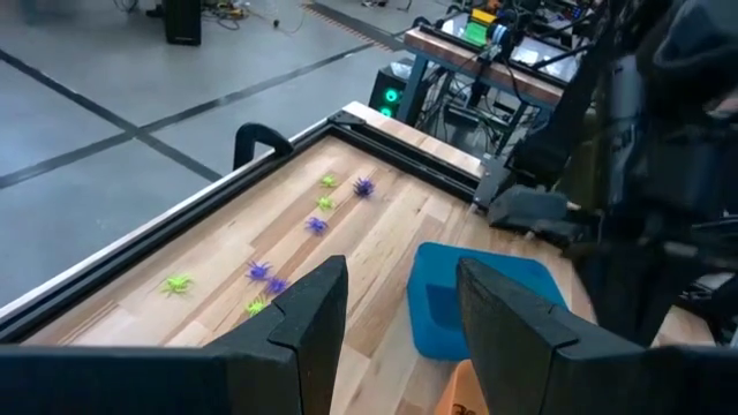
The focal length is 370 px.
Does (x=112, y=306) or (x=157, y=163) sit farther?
(x=157, y=163)

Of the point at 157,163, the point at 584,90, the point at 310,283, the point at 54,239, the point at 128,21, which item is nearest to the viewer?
the point at 310,283

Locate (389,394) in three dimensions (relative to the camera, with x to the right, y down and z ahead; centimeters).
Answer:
(1.8, 18.8, 38.0)

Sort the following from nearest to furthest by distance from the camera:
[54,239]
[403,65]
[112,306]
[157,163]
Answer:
[112,306], [54,239], [157,163], [403,65]

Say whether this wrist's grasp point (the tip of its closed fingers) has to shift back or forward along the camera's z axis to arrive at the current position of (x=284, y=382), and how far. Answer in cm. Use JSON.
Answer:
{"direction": "back", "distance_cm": 6.0}

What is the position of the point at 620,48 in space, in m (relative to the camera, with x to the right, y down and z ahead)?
(0.189, -0.122, 0.279)

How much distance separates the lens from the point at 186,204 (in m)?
0.486

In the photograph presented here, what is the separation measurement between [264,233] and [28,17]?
345.0 centimetres

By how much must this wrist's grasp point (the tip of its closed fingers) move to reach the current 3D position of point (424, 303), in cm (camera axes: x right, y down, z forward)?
(4.9, 8.4, 30.2)

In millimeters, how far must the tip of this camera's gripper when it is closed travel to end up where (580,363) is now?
59

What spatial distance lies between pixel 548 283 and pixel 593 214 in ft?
0.894

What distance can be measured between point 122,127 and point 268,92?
1063mm

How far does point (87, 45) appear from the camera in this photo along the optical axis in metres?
2.588

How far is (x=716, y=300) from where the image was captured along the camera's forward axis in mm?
591

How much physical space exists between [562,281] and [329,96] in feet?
8.935

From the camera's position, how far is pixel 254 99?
2647mm

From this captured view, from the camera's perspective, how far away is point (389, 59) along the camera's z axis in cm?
414.4

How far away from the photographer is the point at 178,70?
105.36 inches

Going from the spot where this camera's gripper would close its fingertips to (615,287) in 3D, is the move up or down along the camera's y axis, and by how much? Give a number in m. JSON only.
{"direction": "down", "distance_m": 0.029}

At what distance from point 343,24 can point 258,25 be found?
1.267 m

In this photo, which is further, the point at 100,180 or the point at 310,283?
the point at 100,180

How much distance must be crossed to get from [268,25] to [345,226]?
13.208ft

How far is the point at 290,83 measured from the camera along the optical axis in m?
3.002

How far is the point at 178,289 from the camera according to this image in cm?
40.4

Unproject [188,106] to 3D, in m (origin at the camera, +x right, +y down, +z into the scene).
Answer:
(-1.159, -0.659, 2.354)

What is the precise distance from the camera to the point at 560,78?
5.153 feet

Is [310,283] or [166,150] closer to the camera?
[310,283]
